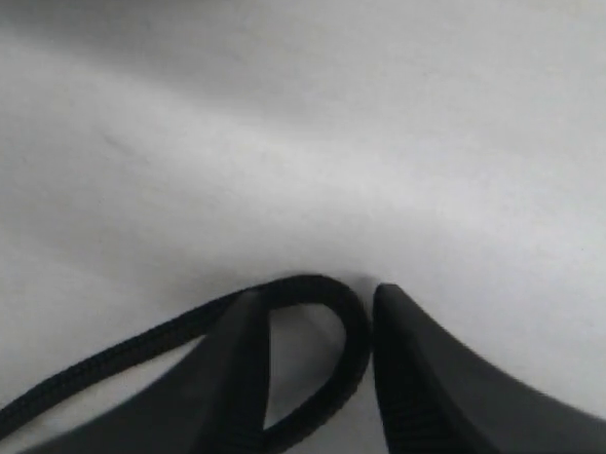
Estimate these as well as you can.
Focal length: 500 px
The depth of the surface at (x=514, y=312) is 13 centimeters.
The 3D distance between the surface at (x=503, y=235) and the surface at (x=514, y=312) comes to 2 centimeters.
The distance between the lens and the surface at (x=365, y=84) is 13 centimeters.
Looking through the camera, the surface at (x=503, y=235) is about 13 centimeters away.
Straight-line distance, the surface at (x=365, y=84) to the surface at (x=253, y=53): 3 centimeters.
